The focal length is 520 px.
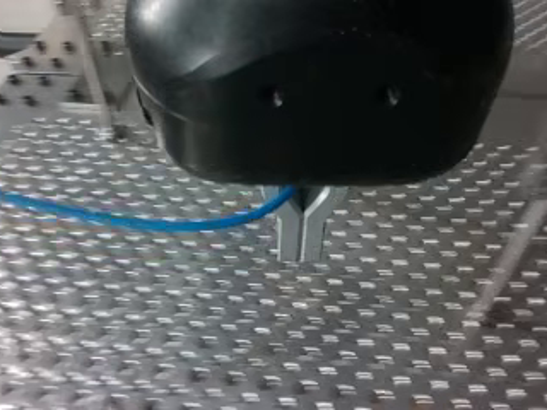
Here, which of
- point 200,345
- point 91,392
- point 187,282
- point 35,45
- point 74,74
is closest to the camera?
point 91,392

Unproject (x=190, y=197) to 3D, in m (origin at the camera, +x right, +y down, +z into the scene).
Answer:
(-0.061, -0.006, 0.381)

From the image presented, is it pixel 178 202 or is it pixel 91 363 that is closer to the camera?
pixel 91 363

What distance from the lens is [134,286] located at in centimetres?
32.6

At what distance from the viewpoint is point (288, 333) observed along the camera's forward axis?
0.997 ft

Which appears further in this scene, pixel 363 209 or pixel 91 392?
pixel 363 209

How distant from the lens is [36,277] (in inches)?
13.05

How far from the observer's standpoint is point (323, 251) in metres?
0.344

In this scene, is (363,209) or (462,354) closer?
(462,354)

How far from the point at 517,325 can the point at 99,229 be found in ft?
0.898

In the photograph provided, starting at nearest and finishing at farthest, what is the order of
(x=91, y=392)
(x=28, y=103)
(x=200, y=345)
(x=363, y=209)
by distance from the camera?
1. (x=91, y=392)
2. (x=200, y=345)
3. (x=363, y=209)
4. (x=28, y=103)

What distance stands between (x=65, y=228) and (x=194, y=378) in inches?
5.93

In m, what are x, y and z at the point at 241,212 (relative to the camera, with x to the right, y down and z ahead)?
(-0.022, 0.005, 0.368)

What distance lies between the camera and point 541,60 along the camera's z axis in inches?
19.31

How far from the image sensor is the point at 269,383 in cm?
28.3

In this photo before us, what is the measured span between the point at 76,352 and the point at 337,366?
5.86 inches

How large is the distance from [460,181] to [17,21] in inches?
73.36

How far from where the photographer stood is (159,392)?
0.905 ft

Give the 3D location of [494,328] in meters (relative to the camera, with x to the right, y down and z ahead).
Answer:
(0.129, 0.072, 0.304)

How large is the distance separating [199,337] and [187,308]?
0.076 feet

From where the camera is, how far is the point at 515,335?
301 mm

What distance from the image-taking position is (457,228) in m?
0.356

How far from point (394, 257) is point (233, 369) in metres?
0.128
